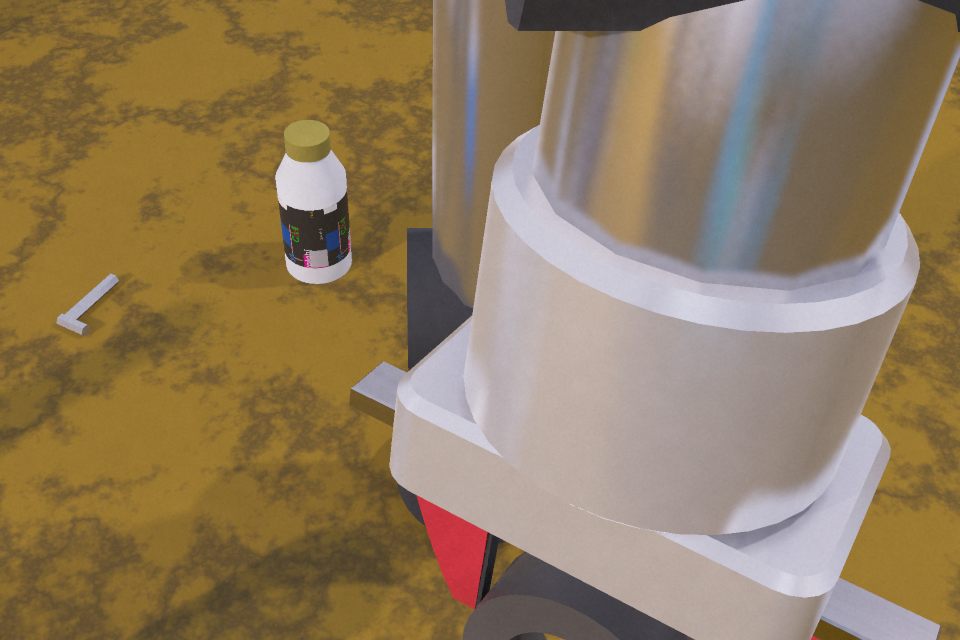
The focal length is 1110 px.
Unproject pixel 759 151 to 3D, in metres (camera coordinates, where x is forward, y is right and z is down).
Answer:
(0.152, 0.038, -0.023)

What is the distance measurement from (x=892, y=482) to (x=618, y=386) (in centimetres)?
57.2

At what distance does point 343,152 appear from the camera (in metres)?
0.91

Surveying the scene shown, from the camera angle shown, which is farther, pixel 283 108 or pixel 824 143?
pixel 283 108

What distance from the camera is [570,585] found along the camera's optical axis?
9.69 inches

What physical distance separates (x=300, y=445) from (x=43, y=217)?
0.30 meters

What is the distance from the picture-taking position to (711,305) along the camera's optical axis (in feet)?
0.53

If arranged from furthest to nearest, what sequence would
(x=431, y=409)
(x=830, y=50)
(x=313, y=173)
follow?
(x=313, y=173) > (x=431, y=409) > (x=830, y=50)

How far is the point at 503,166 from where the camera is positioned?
0.623 ft

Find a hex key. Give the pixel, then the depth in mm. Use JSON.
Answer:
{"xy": [85, 306], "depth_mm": 764}

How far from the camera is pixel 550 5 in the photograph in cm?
14.2

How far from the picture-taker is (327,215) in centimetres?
75.5

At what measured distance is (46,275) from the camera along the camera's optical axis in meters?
0.79

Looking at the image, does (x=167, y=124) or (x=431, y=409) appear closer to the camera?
(x=431, y=409)

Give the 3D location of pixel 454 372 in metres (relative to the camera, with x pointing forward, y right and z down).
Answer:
(0.218, -0.005, 0.010)

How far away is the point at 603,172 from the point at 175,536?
53.6 cm

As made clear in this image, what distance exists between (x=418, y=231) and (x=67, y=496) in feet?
0.91

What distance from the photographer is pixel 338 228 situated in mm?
770
